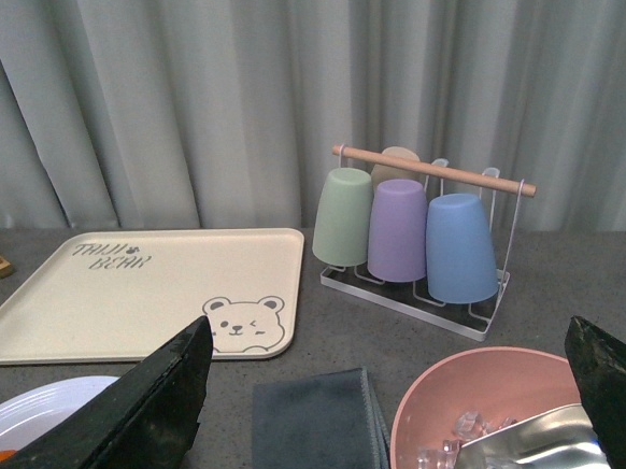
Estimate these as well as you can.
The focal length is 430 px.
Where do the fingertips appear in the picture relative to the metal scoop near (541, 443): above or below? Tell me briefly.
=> The fingertips appear above the metal scoop near (541, 443) in the picture.
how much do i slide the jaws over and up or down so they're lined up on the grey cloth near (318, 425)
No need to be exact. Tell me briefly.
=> Roughly 3 cm to the left and 29 cm down.
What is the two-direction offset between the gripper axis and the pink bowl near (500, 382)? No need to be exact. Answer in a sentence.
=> The offset is 13 cm to the right and 23 cm down.
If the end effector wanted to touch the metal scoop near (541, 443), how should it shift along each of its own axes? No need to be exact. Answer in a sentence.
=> In the end effector's own frame, reaching the metal scoop near (541, 443) takes a move of 14 cm to the right, 22 cm down and 12 cm forward.
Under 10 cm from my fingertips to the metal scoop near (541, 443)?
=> Nope
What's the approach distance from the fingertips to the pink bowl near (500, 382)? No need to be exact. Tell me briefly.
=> 18 cm from the fingertips.
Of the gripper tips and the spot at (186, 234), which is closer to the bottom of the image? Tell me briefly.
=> The gripper tips are nearer the bottom of the image than the spot at (186, 234).
